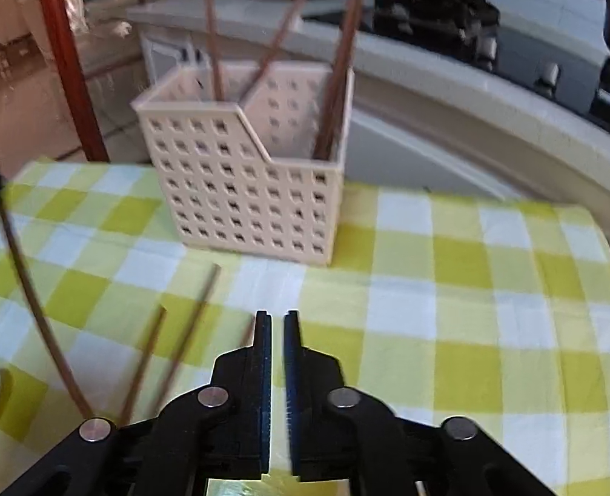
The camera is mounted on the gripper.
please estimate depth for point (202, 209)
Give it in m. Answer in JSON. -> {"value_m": 0.294}
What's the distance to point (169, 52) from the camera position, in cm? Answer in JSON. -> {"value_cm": 92.8}
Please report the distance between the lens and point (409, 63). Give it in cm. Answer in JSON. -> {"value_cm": 43.6}
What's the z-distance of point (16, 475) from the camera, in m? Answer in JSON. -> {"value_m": 0.173}
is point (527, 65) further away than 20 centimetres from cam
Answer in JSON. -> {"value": true}
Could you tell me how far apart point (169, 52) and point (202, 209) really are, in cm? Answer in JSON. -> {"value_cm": 88.5}
